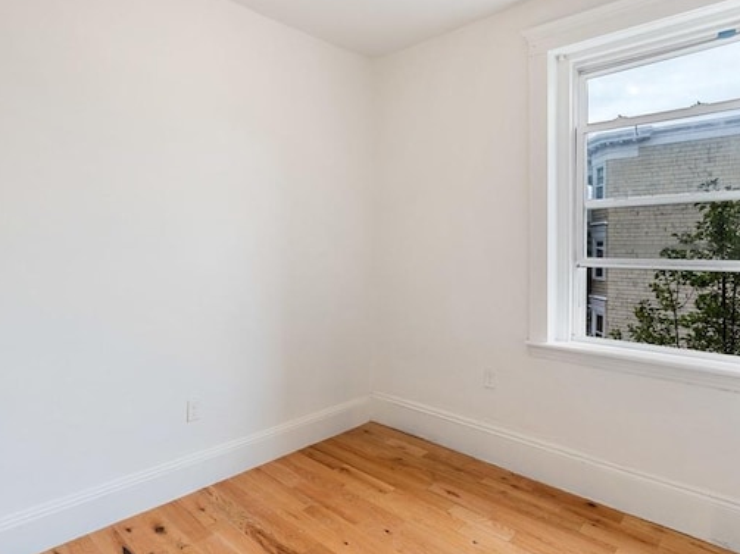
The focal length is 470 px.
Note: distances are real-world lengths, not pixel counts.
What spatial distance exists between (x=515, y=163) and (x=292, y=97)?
53.9 inches

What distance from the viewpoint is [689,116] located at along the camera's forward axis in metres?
2.21

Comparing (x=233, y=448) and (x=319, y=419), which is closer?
(x=233, y=448)

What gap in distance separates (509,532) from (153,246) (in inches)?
81.6

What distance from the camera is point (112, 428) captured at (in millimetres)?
2072

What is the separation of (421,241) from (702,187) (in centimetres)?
147

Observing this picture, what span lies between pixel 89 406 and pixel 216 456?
73 cm

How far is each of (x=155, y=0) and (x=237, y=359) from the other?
1.83m

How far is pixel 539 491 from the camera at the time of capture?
2448 millimetres

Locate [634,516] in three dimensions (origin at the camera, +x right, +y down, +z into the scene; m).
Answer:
(1.21, 1.10, 2.24)

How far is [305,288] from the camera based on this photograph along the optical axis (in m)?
2.92

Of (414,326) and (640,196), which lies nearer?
(640,196)

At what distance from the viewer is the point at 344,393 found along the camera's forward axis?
10.5ft

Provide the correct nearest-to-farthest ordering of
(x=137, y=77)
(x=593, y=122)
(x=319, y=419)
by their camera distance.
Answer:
(x=137, y=77) < (x=593, y=122) < (x=319, y=419)

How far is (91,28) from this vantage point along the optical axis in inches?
76.4

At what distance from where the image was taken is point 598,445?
7.79 feet

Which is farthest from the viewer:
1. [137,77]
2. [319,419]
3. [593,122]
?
[319,419]

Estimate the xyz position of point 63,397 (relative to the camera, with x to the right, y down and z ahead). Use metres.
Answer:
(-1.29, 0.51, 1.92)

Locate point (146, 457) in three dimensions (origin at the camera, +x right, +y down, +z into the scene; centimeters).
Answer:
(-107, 86, 219)

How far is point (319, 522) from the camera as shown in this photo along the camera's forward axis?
212 centimetres

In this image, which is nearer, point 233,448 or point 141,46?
point 141,46

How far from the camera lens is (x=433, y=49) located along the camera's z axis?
295 cm

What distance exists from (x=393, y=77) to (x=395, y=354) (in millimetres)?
1911
